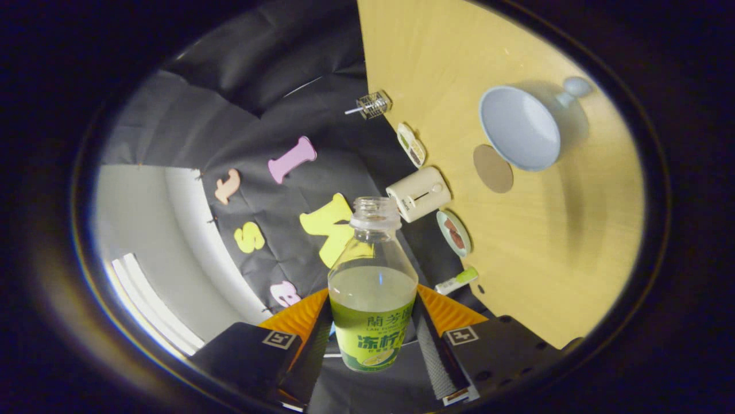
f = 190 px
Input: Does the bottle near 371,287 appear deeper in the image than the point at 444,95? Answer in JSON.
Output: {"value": false}
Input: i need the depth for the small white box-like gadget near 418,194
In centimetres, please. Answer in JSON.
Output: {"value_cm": 47.2}
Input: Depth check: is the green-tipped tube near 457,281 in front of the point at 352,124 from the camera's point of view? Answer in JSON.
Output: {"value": true}
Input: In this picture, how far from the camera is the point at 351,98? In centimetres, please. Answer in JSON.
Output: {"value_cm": 75.6}
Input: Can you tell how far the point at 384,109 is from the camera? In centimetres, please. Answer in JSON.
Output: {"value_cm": 51.2}
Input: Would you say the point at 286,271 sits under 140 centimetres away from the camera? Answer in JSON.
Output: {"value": true}
